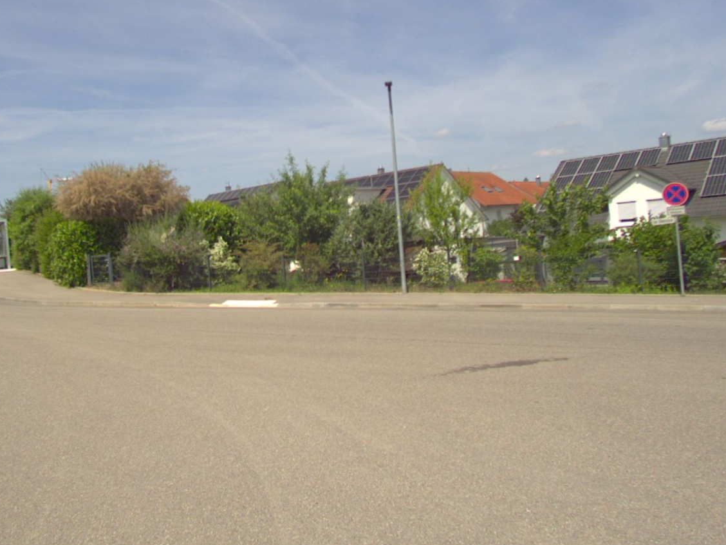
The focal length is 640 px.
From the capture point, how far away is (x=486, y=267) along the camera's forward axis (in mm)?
20700

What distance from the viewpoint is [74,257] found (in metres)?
21.3

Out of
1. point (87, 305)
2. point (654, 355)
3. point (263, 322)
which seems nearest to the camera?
point (654, 355)

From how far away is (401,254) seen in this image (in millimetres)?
19106

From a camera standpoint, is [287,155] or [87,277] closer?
[87,277]

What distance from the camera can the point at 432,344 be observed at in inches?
412

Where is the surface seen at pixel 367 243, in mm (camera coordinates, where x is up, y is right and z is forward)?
(884, 99, 20168)

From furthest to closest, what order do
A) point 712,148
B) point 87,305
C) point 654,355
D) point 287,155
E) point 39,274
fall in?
1. point 712,148
2. point 39,274
3. point 287,155
4. point 87,305
5. point 654,355

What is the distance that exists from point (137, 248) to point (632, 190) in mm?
25980

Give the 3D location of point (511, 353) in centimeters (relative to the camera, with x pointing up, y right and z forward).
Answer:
(-110, 205, 969)

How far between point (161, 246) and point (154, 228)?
75cm

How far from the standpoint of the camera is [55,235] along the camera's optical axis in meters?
22.1

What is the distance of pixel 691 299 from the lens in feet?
58.1

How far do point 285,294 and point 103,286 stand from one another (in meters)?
6.71

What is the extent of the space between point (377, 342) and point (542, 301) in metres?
7.97

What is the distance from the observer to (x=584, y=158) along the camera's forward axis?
137 feet

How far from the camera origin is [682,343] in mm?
10743

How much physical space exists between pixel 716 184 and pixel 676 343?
26824 mm

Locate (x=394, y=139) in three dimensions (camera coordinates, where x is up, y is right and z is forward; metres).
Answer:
(3.79, 0.87, 19.08)

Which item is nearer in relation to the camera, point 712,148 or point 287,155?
point 287,155

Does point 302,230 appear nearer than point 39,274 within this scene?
Yes

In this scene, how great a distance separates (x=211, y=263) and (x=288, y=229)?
4.03m

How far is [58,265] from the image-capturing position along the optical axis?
21.6 metres
